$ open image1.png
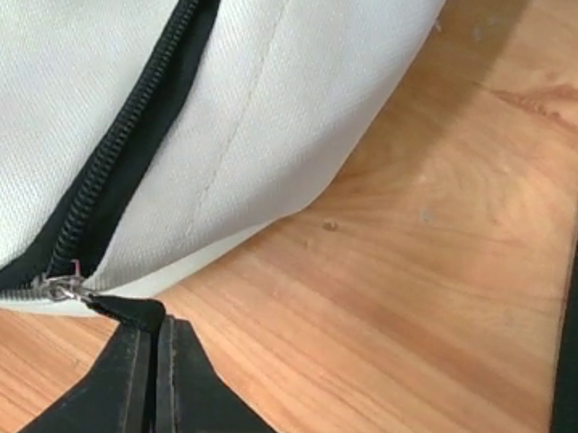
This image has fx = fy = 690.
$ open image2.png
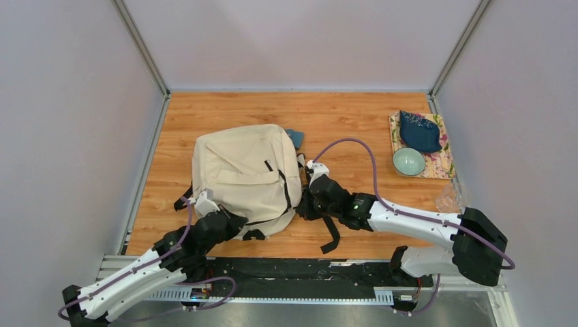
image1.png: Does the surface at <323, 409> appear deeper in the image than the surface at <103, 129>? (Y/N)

Y

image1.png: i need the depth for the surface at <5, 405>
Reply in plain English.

That's 0.265 m.

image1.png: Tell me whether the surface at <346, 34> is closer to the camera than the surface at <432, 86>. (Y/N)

Y

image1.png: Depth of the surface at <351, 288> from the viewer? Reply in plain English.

It's roughly 0.223 m from the lens.

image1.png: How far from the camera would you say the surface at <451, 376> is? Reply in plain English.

It's about 0.216 m away.

